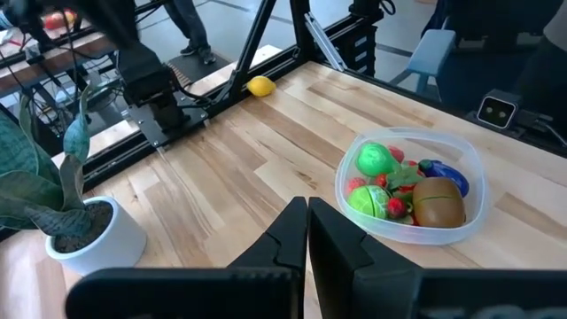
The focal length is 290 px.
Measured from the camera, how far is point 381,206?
0.34 meters

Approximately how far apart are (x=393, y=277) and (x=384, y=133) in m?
0.45

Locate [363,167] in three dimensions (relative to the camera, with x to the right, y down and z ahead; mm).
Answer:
(107, 7, 397)

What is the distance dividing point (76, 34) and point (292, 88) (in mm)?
1401

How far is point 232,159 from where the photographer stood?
0.53 meters

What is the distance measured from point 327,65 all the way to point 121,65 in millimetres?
449

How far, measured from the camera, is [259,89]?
2.144 feet

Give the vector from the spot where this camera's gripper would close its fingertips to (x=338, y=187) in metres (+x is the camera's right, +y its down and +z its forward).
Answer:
(0.061, 0.014, 0.277)

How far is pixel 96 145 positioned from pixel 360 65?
0.73m

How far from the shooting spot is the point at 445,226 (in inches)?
12.32

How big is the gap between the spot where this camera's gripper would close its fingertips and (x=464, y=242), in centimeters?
30.1

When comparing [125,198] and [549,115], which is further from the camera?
[125,198]

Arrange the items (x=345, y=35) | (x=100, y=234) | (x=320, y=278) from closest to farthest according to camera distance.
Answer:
(x=320, y=278) → (x=100, y=234) → (x=345, y=35)

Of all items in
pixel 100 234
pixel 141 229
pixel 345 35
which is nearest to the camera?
pixel 100 234

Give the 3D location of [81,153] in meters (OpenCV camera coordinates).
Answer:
(-0.231, -0.010, 0.322)

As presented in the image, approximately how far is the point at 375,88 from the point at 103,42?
1382 mm

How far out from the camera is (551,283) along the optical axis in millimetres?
35

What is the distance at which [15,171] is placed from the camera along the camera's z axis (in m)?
0.27

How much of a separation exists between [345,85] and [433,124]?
213mm

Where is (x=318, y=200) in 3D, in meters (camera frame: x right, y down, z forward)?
(0.012, 0.014, 0.104)

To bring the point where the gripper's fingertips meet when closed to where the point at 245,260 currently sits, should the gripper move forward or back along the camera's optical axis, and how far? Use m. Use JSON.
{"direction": "back", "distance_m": 0.049}

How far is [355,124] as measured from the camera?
1.747ft

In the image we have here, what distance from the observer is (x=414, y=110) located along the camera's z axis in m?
0.53

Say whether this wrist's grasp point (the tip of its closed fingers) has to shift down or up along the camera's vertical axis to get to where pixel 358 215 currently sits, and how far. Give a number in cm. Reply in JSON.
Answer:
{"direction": "down", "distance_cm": 4.4}

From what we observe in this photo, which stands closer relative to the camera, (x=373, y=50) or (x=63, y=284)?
(x=63, y=284)

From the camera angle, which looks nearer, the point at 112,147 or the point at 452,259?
the point at 452,259

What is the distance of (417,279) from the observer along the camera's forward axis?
0.04 meters
